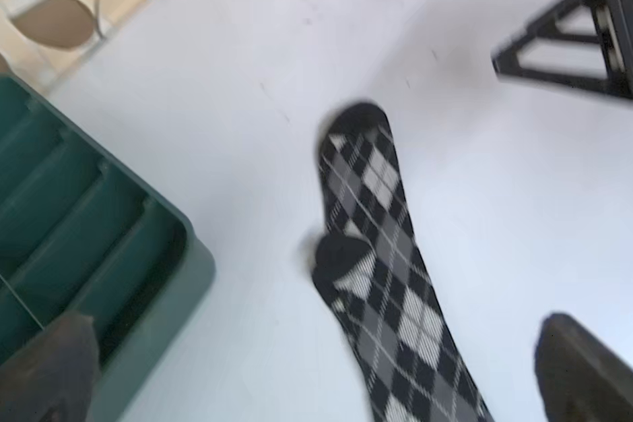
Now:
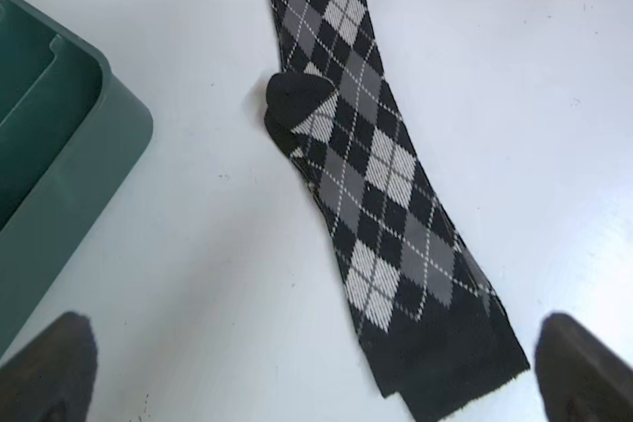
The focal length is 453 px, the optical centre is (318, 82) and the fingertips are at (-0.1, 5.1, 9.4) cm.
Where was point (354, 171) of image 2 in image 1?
[389, 328]
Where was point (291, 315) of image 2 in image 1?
out of view
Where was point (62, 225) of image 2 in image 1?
[143, 364]
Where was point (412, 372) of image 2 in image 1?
out of view
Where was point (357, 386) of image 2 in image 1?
out of view
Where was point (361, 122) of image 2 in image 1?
[395, 282]
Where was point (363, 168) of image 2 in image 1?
[396, 326]
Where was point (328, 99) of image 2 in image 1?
[367, 258]
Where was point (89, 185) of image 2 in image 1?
[164, 326]
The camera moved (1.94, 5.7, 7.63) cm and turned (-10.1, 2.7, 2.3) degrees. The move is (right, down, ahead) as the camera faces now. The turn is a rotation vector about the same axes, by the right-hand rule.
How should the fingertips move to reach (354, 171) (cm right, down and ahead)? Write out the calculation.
In image 1: (389, 328)
Lens distortion: small, but non-square pixels can throw off triangulation
Estimated depth ≈ 30.3 cm
Right of the camera ≈ 2.4 cm
Down from the camera ≈ 5.6 cm
Offset = (right, down, depth) - fingertips = (2.4, 5.6, 30.3) - (-0.1, 5.1, 9.4) = (2.5, 0.5, 20.9) cm
If I closed now, would that point be between the fingertips? no
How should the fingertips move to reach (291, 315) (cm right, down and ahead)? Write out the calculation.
In image 1: out of view, so can't triangulate
Estimated depth ≈ 28.7 cm
Right of the camera ≈ -1.7 cm
Down from the camera ≈ 13.8 cm
Offset = (right, down, depth) - fingertips = (-1.7, 13.8, 28.7) - (-0.1, 5.1, 9.4) = (-1.6, 8.7, 19.3) cm
If I closed now, would that point be between the fingertips? no
